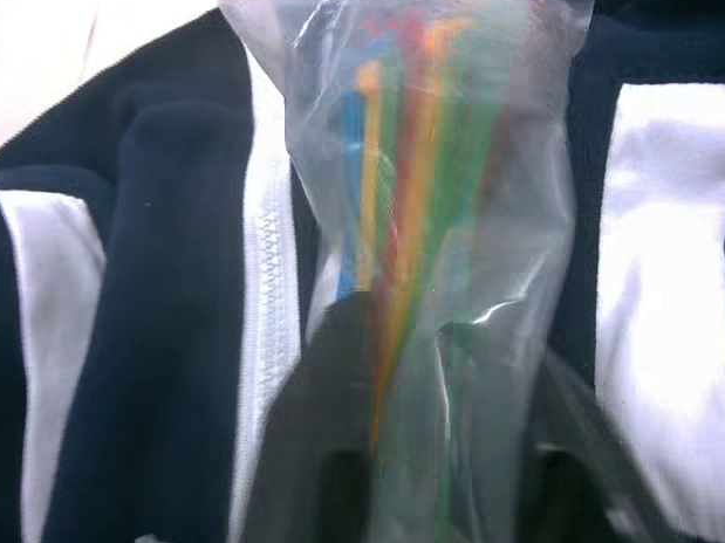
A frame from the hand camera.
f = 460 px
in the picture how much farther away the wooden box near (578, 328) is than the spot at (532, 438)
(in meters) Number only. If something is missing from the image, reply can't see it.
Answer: can't see it
